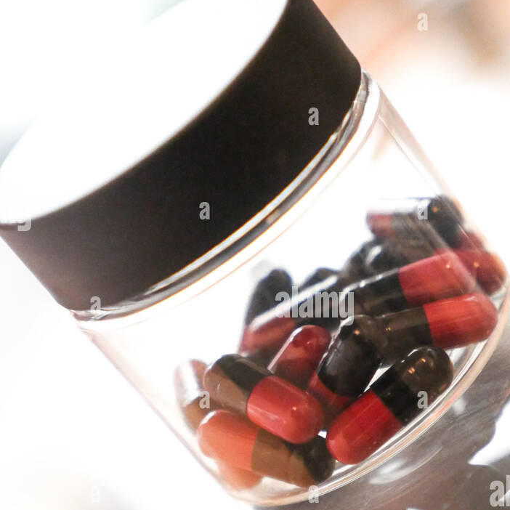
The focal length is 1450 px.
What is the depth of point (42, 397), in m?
0.254
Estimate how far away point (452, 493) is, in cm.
18.6
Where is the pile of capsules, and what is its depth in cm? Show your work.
Pixel: (344, 351)
Endpoints: (211, 457), (481, 242)
Span in the image = √((481 - 211)² + (457 - 242)²) = 345 px
Actual span ≈ 4.5 cm
Distance from the camera = focal length × actual span / span in the image = 1450 × 4.5 / 345 = 18.9 cm
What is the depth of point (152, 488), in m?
0.220
